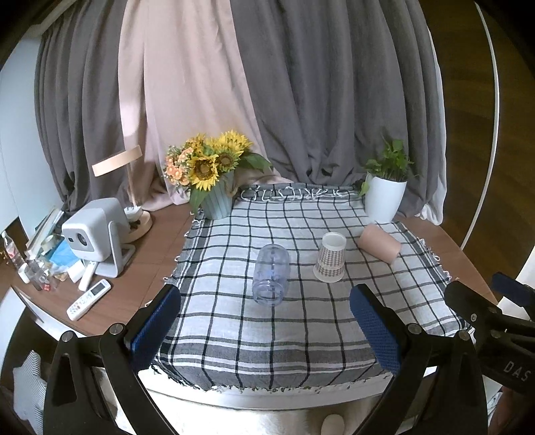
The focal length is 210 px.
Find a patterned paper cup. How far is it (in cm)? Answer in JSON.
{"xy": [329, 257], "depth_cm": 39.5}
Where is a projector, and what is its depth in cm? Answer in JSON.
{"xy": [95, 234], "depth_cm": 36.7}
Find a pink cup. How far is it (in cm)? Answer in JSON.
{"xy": [380, 243], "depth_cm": 44.2}
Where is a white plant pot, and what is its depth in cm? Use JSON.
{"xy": [385, 197], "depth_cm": 55.0}
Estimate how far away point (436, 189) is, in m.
0.547
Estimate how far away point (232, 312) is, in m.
0.371
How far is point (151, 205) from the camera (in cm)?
75.7
